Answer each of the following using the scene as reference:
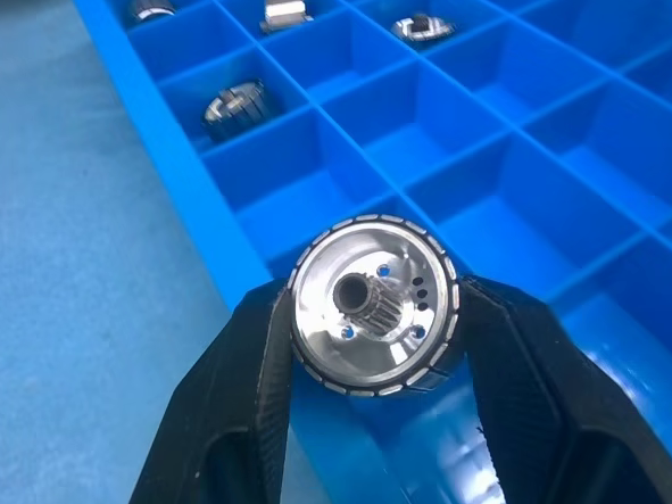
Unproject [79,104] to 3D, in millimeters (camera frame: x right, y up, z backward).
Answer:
(-157, 90, -266)

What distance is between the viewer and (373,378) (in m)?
0.095

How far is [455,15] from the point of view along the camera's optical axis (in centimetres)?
22.7

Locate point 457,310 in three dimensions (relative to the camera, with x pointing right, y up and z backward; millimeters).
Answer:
(26, -13, -96)

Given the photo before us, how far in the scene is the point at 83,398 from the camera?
161 mm

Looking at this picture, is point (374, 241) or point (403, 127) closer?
point (374, 241)

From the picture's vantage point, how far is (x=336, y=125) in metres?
0.169

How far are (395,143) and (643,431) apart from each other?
0.532ft

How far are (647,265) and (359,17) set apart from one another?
0.163 meters

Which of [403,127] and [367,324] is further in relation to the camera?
[403,127]

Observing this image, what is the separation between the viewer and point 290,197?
192 millimetres

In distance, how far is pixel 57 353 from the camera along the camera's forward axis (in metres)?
0.173

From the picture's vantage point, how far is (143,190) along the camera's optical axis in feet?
0.718

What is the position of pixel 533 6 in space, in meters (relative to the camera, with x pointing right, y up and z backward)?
(0.090, 0.112, -0.203)

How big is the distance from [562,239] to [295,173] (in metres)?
0.108

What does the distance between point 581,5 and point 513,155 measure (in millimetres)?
112

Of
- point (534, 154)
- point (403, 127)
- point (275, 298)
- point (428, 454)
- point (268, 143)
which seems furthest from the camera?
point (403, 127)

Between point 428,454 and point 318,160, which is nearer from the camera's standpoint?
point 428,454

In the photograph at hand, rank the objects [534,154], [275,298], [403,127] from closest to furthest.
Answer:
[275,298] → [534,154] → [403,127]

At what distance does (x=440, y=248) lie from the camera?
0.102 metres

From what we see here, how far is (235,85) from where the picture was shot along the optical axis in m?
0.208

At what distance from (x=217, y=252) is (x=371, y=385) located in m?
0.056

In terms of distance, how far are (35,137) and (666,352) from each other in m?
0.317
